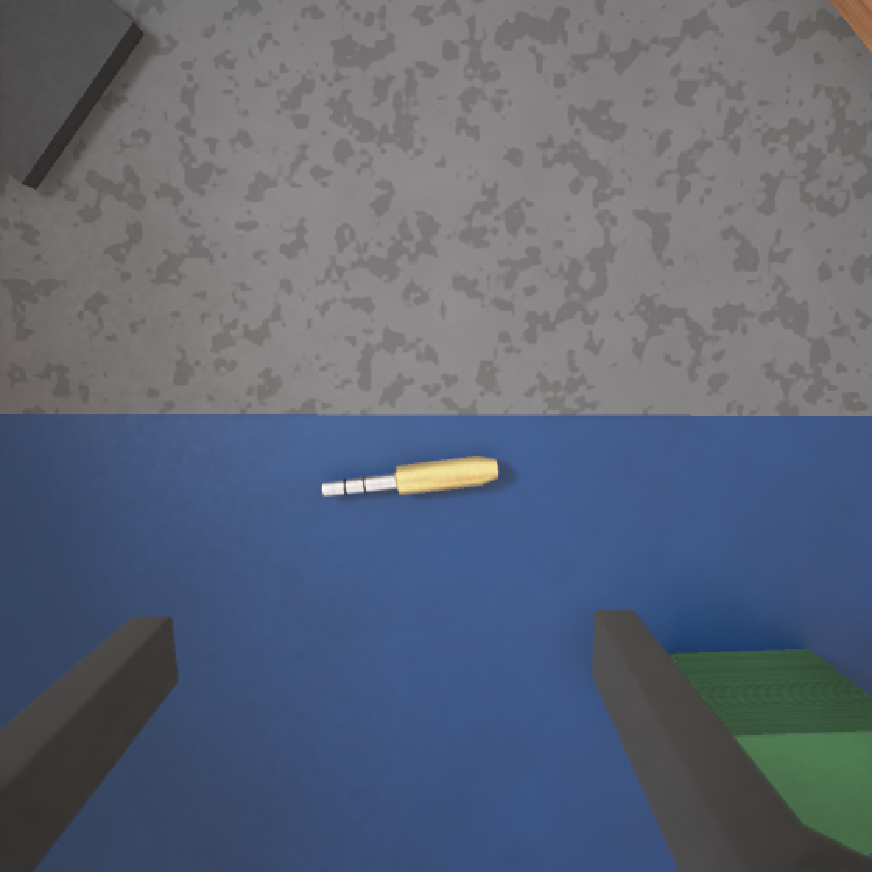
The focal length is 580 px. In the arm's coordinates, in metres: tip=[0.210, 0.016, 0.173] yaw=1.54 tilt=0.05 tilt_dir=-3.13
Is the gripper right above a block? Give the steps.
Block: at (798, 732)
Going straight down, the gripper lands at: (415, 495)
Error right in the image ≈ 0.123 m
Error up in the image ≈ -0.067 m
Image right, in the arm's axes = (cos(yaw), sin(yaw)) = (cos(1.54), sin(1.54)) = (0.031, 1.000)
Image up, in the arm's axes = (-sin(yaw), cos(yaw)) = (-1.000, 0.031)
Move = error right · image right + error up · image up = 0.123 · (0.031, 1.000) + (-0.067) · (-1.000, 0.031) = (0.071, 0.121) m
Target = tip + move = (0.210, 0.016) + (0.071, 0.121) = (0.281, 0.137) m
Length of the move = √(0.071² + 0.121²) = 0.140 m
Lined up (within 0.02 m)? 0.140 ≥ 0.02, so no
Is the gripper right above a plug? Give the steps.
Plug: at (419, 477)
Going straight down, the gripper lands at: (415, 495)
Error right in the image ≈ 0.003 m
Error up in the image ≈ 0.010 m
Image right, in the arm's axes = (cos(yaw), sin(yaw)) = (cos(1.54), sin(1.54)) = (0.031, 1.000)
Image up, in the arm's axes = (-sin(yaw), cos(yaw)) = (-1.000, 0.031)
Move = error right · image right + error up · image up = 0.003 · (0.031, 1.000) + 0.010 · (-1.000, 0.031) = (-0.010, 0.003) m
Target = tip + move = (0.210, 0.016) + (-0.010, 0.003) = (0.200, 0.019) m
Length of the move = √((-0.010)² + 0.003²) = 0.010 m
Lined up (within 0.02 m)? 0.010 < 0.02, so yes
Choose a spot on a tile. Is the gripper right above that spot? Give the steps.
Tile: at (55, 75)
Going straight down, the gripper lands at: (415, 495)
Error right in the image ≈ -0.124 m
Error up in the image ≈ 0.156 m
Image right, in the arm's axes = (cos(yaw), sin(yaw)) = (cos(1.54), sin(1.54)) = (0.031, 1.000)
Image up, in the arm's axes = (-sin(yaw), cos(yaw)) = (-1.000, 0.031)
Move = error right · image right + error up · image up = -0.124 · (0.031, 1.000) + 0.156 · (-1.000, 0.031) = (-0.160, -0.119) m
Target = tip + move = (0.210, 0.016) + (-0.160, -0.119) = (0.050, -0.103) m
Length of the move = √((-0.160)² + (-0.119)²) = 0.199 m
Lined up (within 0.02 m)? 0.199 ≥ 0.02, so no
